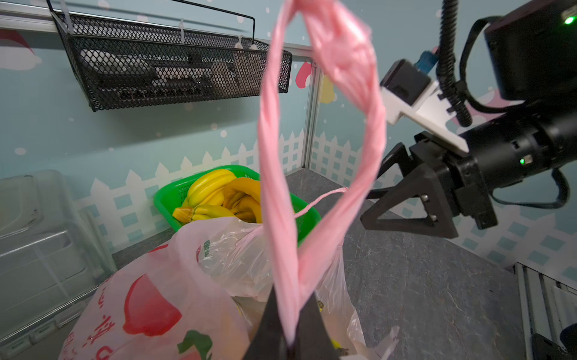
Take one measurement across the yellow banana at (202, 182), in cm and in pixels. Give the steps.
Physical span ≈ 11.5 cm
Endpoints: (188, 189), (228, 170)
Span in pixels = sqrt((228 - 188)^2 + (189 - 170)^2) = 44 px
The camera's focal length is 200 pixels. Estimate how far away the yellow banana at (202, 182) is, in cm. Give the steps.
Distance = focal length * physical span / span in pixels = 200 * 11.5 / 44 = 52.3 cm
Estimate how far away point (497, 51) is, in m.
0.143
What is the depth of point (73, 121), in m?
0.371
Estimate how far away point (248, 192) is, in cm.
47.5
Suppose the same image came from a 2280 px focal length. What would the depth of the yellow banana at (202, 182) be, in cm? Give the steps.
Distance = focal length * physical span / span in pixels = 2280 * 11.5 / 44 = 595.9 cm
